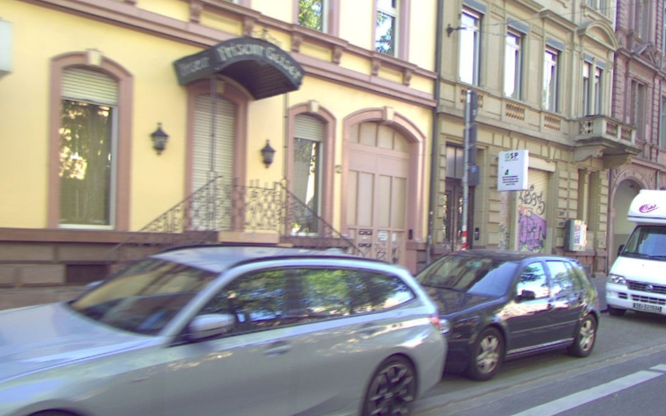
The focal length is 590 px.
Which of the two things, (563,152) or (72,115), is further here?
(563,152)

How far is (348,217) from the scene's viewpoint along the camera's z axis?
14.3m

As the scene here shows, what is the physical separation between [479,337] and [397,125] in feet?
30.9

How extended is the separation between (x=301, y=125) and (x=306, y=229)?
7.15 feet

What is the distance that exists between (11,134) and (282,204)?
15.4 ft

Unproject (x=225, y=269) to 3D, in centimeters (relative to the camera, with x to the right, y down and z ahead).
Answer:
(-74, 41, 401)

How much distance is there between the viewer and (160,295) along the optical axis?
16.5 ft

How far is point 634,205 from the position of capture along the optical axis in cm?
1358

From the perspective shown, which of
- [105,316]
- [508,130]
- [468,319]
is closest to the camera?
[105,316]

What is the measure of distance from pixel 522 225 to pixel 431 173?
5.11 meters

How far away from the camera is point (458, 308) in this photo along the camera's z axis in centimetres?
662

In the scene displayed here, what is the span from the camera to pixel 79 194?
10.1m

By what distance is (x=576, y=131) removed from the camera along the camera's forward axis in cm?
2108

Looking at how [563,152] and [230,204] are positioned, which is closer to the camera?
[230,204]

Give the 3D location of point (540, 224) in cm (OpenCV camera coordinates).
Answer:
(678, 56, 2021)

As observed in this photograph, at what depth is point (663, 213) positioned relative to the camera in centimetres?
1309

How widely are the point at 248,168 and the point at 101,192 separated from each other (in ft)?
9.47

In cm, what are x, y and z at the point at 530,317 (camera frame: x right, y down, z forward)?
(241, 131, 744)

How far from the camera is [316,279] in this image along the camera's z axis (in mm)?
4557

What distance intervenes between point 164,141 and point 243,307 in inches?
226

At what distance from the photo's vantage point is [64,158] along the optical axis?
9.88 metres

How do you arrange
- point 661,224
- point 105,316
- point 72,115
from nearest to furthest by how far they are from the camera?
1. point 105,316
2. point 72,115
3. point 661,224
